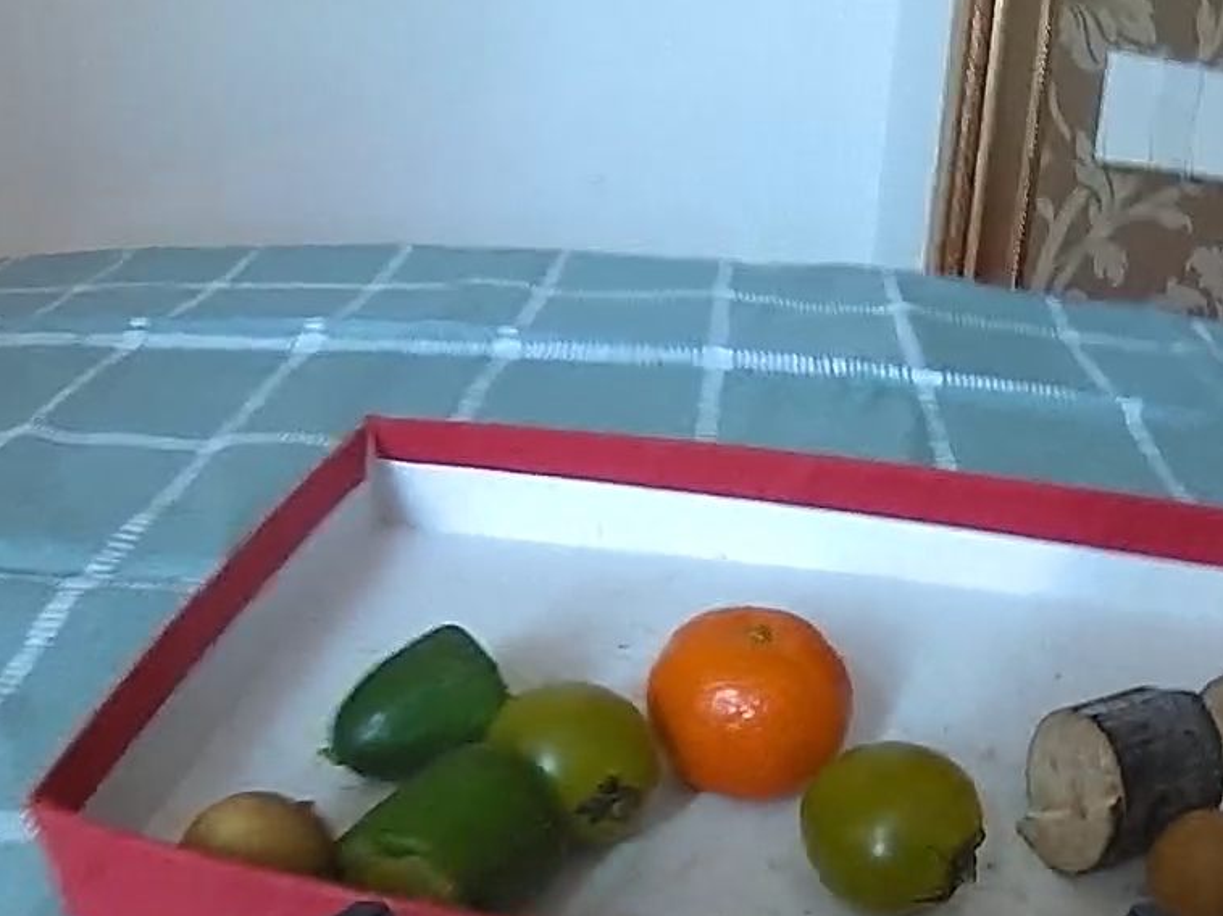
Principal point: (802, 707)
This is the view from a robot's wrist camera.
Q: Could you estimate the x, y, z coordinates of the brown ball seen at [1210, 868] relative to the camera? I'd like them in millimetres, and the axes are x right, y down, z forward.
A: (90, 49, 227)
